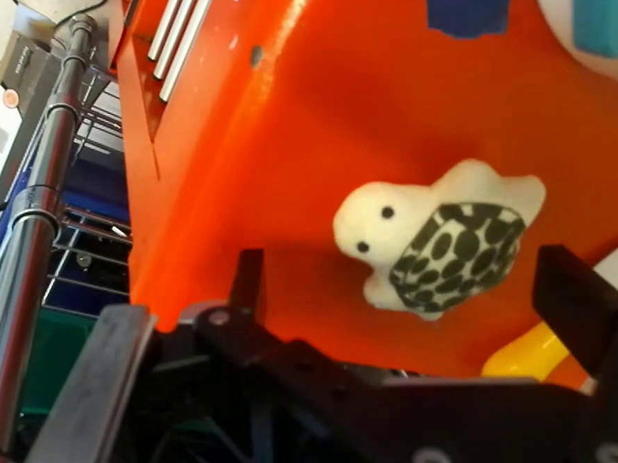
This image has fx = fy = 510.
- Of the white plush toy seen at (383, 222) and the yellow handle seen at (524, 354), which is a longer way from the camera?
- The yellow handle, I'd say.
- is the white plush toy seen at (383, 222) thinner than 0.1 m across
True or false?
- true
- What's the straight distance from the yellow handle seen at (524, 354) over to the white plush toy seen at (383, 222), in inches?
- 4.5 in or so.
